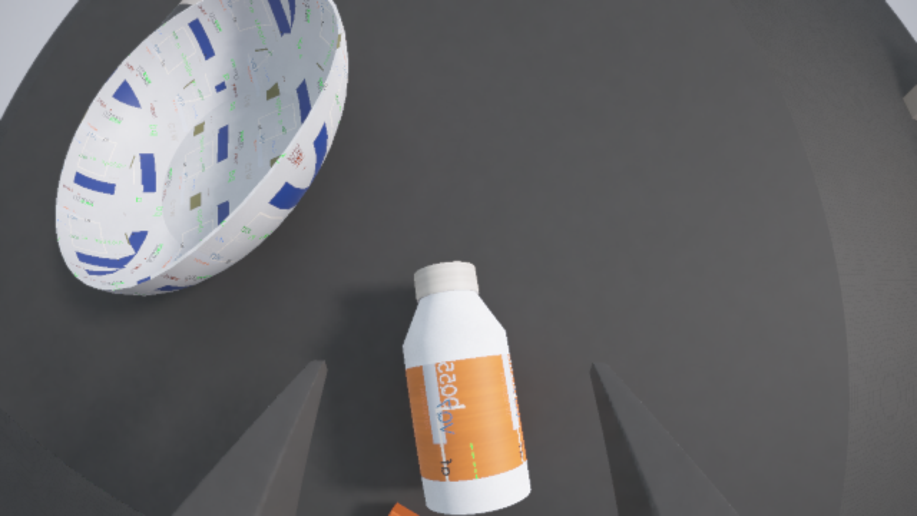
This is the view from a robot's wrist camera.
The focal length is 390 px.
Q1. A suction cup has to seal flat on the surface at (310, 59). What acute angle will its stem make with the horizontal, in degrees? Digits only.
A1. 40

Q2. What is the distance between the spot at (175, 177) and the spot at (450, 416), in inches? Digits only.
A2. 10.8

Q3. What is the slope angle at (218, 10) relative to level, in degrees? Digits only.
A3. 81

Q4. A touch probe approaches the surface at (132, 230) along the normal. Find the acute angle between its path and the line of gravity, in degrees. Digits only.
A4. 46

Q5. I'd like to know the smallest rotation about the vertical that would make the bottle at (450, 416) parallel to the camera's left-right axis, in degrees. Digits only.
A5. 82

